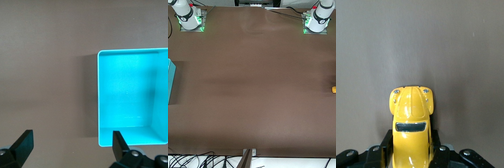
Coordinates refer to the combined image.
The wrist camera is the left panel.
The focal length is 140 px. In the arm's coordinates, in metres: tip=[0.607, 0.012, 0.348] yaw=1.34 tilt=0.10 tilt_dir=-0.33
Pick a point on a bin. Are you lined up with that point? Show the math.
Bin: pixel (127, 91)
Spot straight below the gripper: (80, 80)
Gap right in the image ~ 0.181 m
Gap up in the image ~ -0.045 m
Image right, in the arm's axes = (cos(yaw), sin(yaw)) = (cos(1.34), sin(1.34)) = (0.229, 0.973)
Image up, in the arm's axes = (-sin(yaw), cos(yaw)) = (-0.973, 0.229)
Move = gap right * image right + gap up * image up = 0.181 * (0.229, 0.973) + (-0.045) * (-0.973, 0.229) = (0.085, 0.166) m
Goal = tip + move = (0.607, 0.012) + (0.085, 0.166) = (0.692, 0.178) m
Length of the move = sqrt(0.085**2 + 0.166**2) = 0.186 m
Lined up (within 0.02 m)? 0.186 >= 0.02, so no
